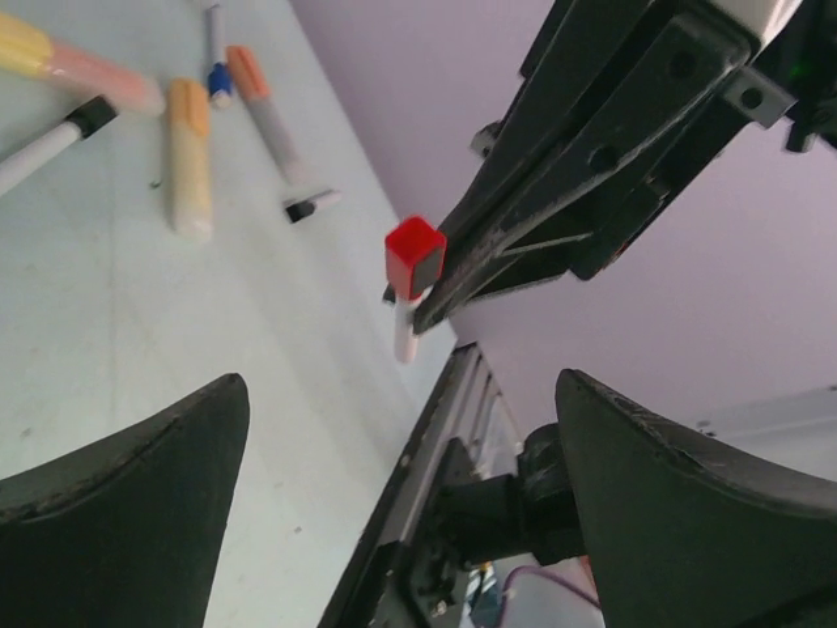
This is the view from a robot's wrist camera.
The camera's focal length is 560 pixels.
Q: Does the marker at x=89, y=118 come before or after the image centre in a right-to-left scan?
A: After
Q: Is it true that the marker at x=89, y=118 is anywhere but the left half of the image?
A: No
